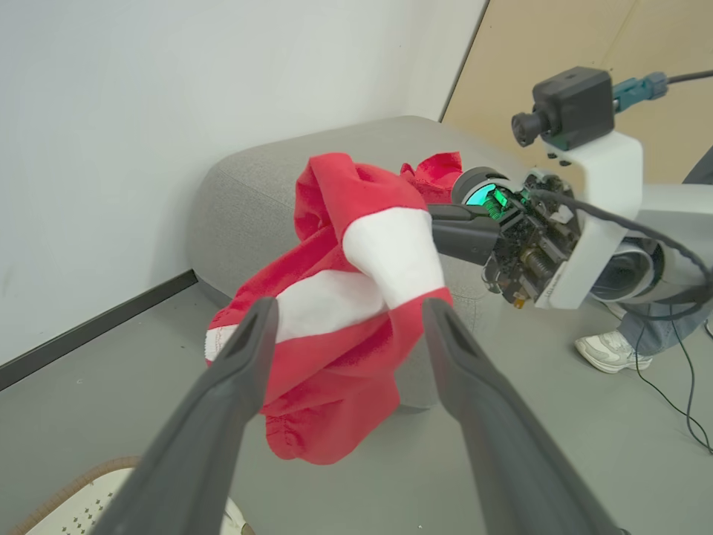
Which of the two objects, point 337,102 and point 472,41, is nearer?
point 337,102

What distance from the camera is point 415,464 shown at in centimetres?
64.5

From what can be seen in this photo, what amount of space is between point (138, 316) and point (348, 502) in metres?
0.523

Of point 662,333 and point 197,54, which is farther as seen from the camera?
point 662,333

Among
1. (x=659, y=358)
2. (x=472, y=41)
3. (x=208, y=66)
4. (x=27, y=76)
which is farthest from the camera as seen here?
(x=472, y=41)

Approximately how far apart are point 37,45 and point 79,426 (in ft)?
1.675

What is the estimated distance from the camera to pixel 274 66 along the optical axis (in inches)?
27.02

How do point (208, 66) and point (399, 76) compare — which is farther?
point (399, 76)

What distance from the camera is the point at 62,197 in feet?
1.580

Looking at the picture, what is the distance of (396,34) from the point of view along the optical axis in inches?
40.63

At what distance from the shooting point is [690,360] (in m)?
1.137

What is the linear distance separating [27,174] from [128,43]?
20.7cm

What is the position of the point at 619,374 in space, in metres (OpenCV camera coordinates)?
(0.717, 0.294, 0.987)

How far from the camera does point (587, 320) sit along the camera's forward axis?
116.4cm

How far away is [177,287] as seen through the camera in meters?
0.797

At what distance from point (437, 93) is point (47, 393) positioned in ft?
5.505

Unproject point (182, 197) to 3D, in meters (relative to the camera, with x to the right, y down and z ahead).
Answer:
(-0.321, -0.129, 0.669)

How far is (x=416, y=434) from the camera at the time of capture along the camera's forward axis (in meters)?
0.691

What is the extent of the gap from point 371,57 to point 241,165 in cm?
59.0

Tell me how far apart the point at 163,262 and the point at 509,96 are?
1599mm

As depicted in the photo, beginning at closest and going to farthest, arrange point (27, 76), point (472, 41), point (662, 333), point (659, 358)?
point (27, 76), point (662, 333), point (659, 358), point (472, 41)

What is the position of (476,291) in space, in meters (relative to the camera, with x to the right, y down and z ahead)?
(0.171, 0.035, 0.524)

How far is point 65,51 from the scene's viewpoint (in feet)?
1.294
